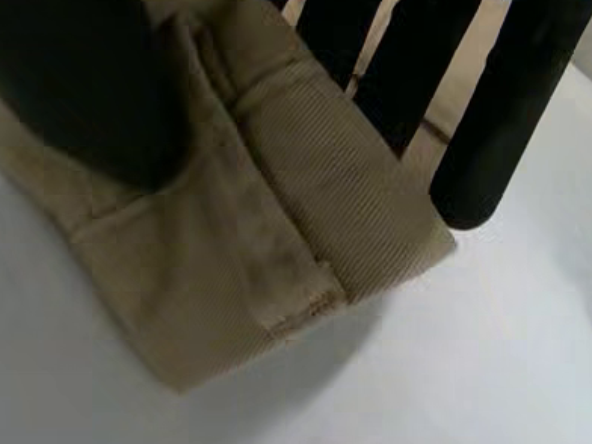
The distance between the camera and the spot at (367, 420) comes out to 14.1 cm.
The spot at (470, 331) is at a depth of 18.8 cm.
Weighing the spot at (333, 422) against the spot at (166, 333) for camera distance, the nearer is the spot at (166, 333).
